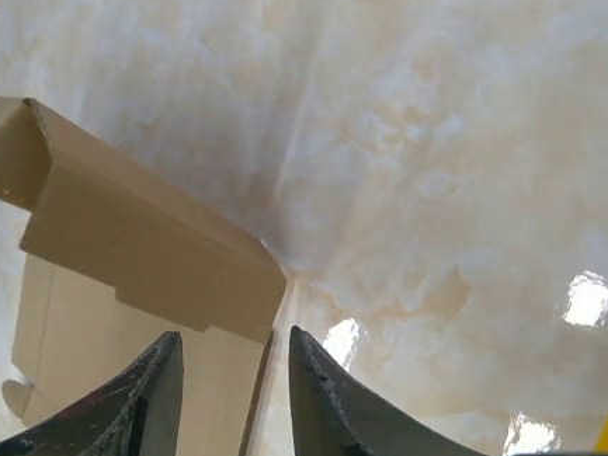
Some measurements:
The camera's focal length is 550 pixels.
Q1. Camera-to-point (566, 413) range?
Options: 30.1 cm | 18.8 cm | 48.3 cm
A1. 18.8 cm

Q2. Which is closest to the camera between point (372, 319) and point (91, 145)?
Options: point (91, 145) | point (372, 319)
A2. point (91, 145)

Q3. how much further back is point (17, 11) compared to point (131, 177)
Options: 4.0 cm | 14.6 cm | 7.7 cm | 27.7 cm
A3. 27.7 cm

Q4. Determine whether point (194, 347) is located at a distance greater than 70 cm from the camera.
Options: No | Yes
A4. No

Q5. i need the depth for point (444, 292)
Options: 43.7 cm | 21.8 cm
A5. 21.8 cm

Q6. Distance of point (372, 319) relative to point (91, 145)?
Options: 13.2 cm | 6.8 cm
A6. 13.2 cm

